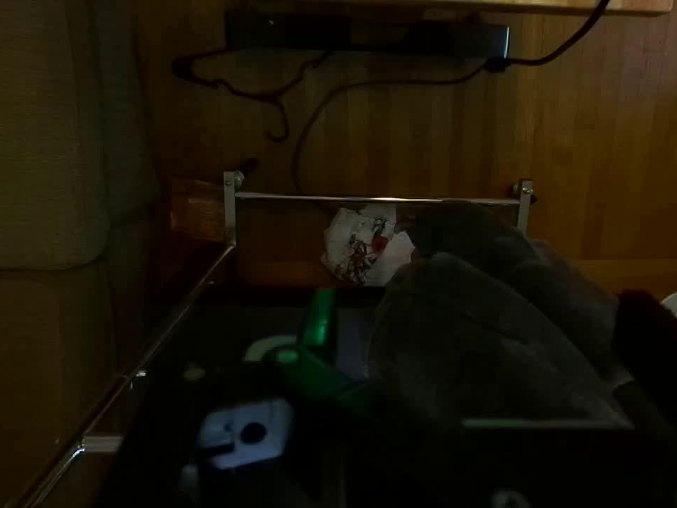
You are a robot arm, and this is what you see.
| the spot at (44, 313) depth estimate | 0.92 m |
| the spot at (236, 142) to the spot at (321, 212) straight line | 0.28 m |
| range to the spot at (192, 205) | 1.32 m |
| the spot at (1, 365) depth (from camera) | 0.95 m |
